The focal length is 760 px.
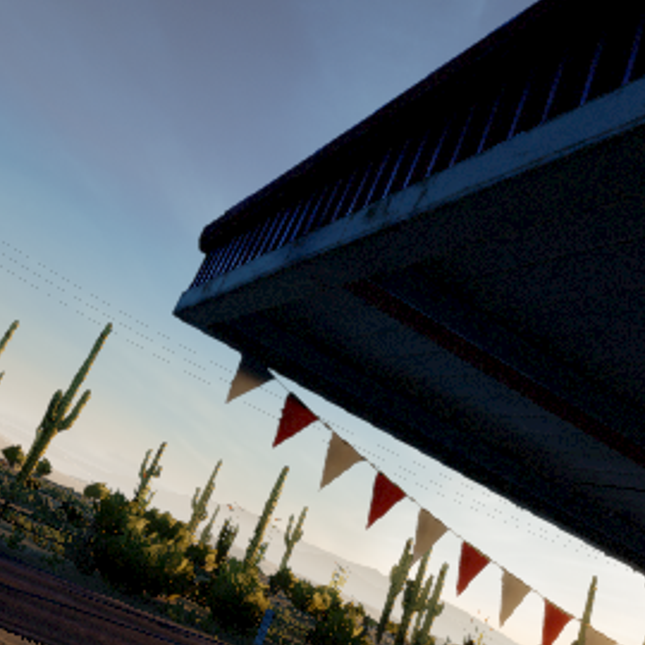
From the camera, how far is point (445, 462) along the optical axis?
7069 millimetres

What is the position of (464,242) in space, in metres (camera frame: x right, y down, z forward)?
(0.56, -0.33, 2.97)

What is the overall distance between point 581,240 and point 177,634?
2000 cm

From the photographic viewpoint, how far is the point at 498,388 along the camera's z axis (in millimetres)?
5551

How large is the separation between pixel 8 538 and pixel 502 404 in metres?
20.4

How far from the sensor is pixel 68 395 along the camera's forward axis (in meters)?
47.2

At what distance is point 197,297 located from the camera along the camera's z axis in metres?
5.71

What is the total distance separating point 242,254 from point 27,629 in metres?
10.8

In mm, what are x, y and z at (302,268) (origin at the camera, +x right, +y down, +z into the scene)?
(-101, -314, 4007)

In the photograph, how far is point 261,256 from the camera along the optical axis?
15.4 feet

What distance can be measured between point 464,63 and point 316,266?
1.32 m

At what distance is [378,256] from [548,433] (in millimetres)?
3197

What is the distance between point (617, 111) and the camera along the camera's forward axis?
2.06m

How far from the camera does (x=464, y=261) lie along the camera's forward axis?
3.86 m

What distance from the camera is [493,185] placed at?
8.20 feet

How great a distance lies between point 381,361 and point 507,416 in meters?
1.04

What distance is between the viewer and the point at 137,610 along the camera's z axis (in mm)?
22062

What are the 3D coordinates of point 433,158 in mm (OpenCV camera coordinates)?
(468, -701, 3118)
